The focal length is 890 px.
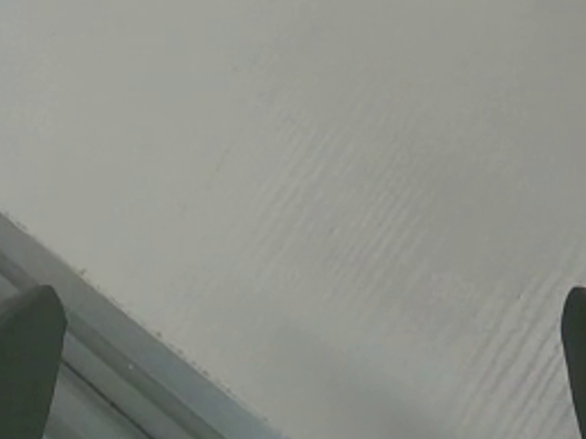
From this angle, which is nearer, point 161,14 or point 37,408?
point 37,408

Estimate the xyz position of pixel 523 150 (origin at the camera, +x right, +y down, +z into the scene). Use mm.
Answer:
(80, -24, 305)

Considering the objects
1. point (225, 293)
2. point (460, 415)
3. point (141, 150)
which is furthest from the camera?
point (141, 150)

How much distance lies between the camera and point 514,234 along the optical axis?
30.0cm

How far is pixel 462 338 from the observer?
29.9 centimetres

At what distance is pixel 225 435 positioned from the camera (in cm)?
32.4

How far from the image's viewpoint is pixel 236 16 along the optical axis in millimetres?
361

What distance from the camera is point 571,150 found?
0.299 m

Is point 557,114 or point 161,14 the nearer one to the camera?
point 557,114

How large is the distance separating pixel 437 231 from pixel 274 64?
9.6 cm

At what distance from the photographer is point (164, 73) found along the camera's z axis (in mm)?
367

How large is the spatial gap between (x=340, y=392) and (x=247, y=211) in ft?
0.255

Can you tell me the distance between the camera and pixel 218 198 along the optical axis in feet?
1.134

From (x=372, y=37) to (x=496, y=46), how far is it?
0.157 ft

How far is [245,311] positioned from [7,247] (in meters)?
0.116

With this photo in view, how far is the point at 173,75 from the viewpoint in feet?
1.200

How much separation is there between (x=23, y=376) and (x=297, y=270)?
0.197m

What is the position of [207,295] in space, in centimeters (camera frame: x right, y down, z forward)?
(-3.3, 2.9, 33.8)

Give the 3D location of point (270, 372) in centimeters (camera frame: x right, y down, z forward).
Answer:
(-0.8, 5.6, 32.3)

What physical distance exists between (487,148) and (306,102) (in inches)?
2.87

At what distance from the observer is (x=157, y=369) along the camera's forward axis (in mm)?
340

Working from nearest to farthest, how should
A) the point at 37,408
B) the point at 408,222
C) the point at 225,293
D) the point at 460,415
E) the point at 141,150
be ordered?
the point at 37,408 → the point at 460,415 → the point at 408,222 → the point at 225,293 → the point at 141,150
